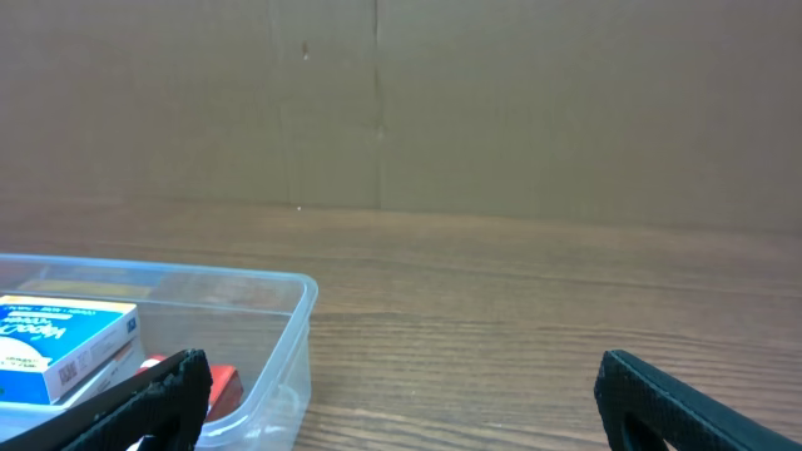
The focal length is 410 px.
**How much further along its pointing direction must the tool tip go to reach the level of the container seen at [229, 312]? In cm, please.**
18.1 cm.

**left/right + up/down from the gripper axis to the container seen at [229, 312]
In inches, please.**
Left: 5.1 in, down: 4.7 in.

